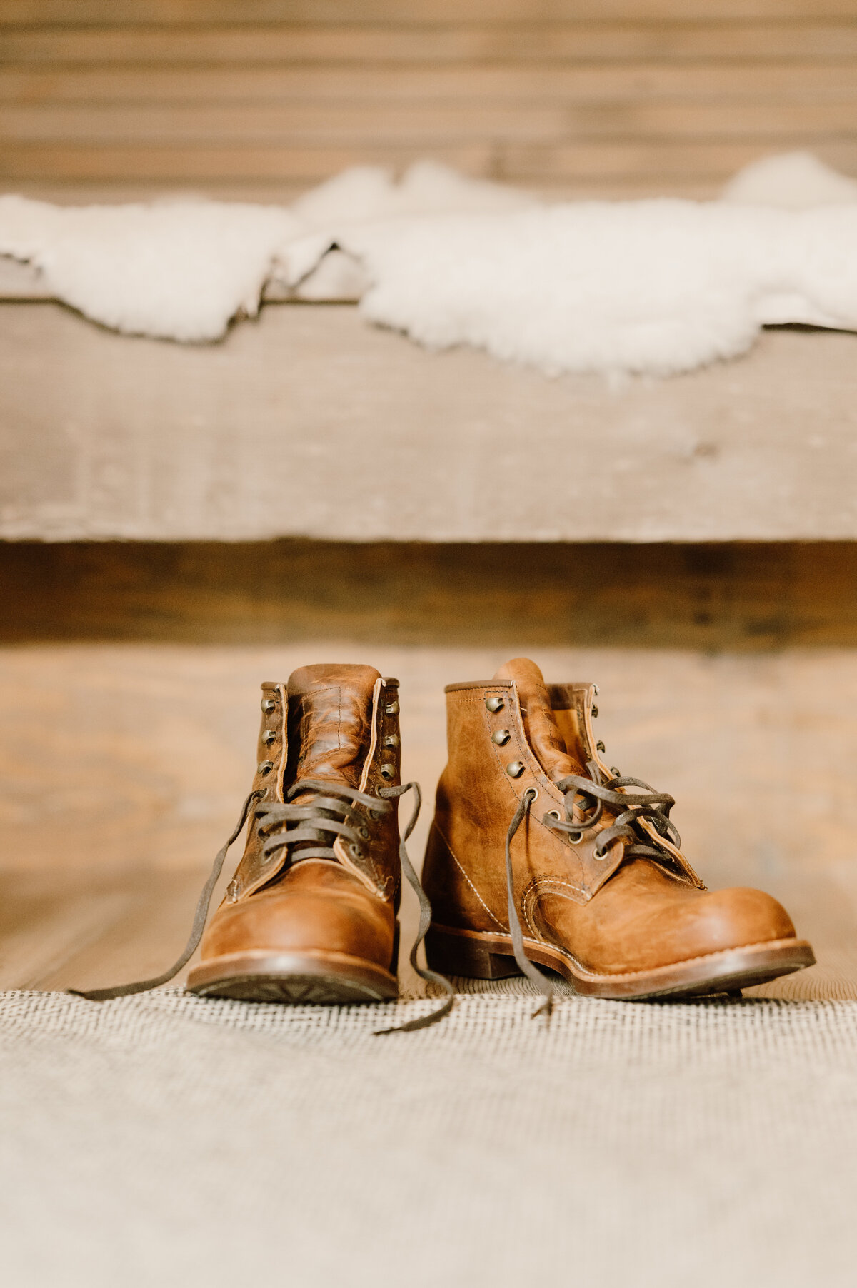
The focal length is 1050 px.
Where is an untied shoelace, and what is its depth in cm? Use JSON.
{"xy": [308, 840], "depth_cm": 54.6}
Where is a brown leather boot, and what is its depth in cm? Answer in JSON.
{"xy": [578, 859], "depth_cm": 54.9}
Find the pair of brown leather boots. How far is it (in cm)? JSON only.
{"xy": [480, 859], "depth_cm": 59.3}
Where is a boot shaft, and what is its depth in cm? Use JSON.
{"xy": [500, 795], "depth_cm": 58.2}
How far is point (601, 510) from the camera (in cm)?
66.1
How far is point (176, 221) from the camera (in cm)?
65.4
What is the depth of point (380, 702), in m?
0.607
